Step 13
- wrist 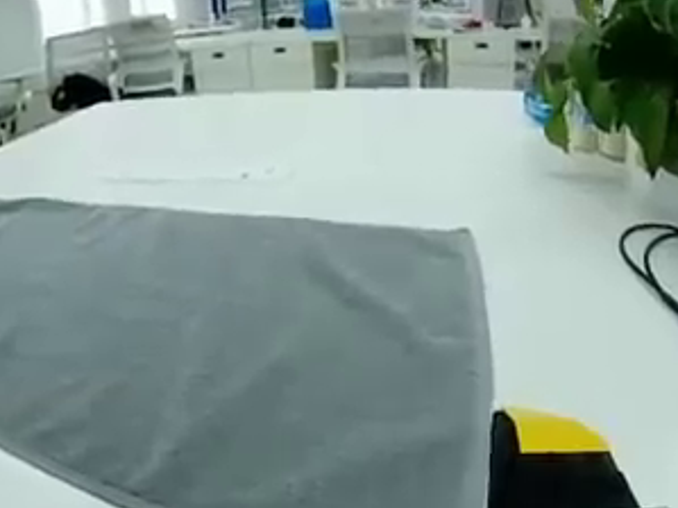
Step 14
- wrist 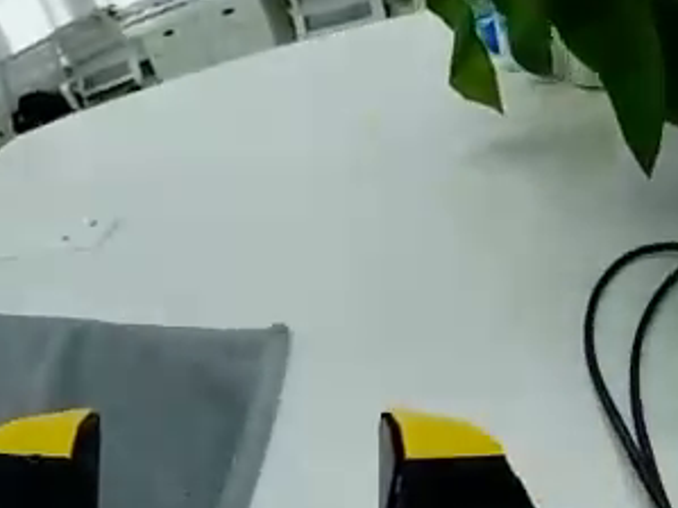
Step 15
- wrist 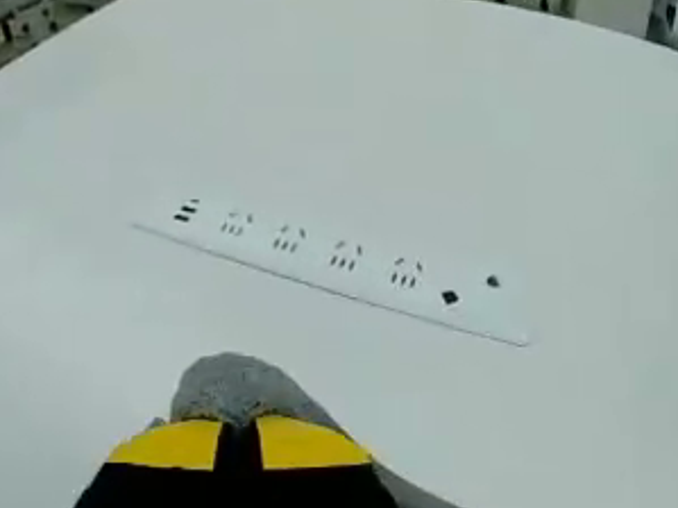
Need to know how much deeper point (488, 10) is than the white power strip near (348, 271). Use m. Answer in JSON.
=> {"result_m": 0.34}
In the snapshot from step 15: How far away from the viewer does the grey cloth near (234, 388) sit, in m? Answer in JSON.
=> {"result_m": 0.12}
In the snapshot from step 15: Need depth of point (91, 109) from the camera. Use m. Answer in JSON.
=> {"result_m": 0.46}
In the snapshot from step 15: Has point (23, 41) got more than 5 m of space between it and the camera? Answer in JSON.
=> {"result": false}
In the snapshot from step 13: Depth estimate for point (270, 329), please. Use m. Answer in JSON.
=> {"result_m": 0.35}
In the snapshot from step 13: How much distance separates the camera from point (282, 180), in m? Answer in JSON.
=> {"result_m": 0.61}
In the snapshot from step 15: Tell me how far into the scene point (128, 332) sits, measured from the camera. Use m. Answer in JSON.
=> {"result_m": 0.28}
